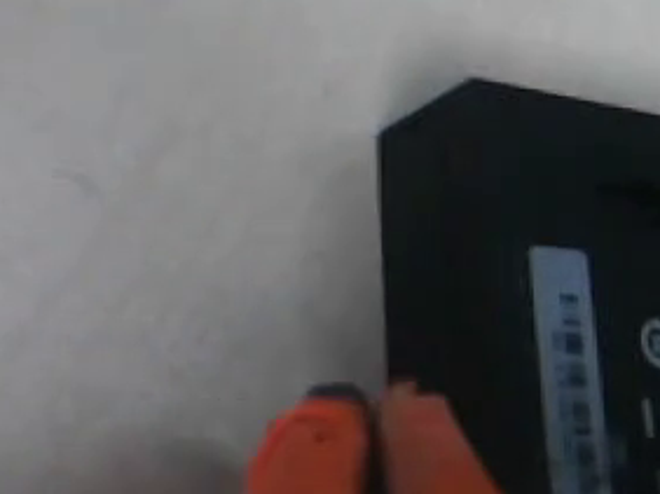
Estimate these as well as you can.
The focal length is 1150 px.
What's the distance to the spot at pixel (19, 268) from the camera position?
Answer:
I'd estimate 4.8 inches.
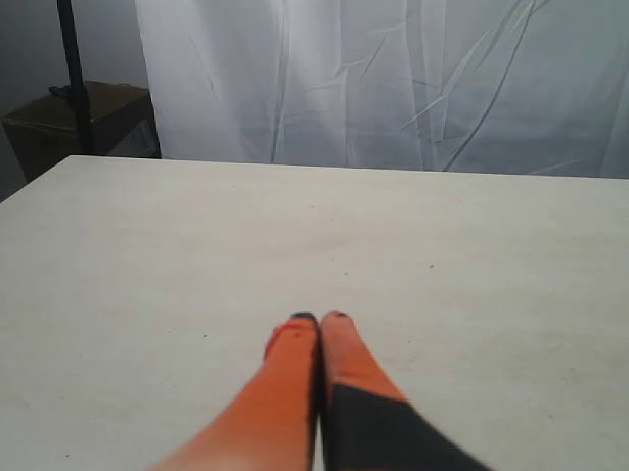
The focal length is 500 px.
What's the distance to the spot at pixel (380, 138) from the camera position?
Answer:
I'd estimate 30.9 inches.
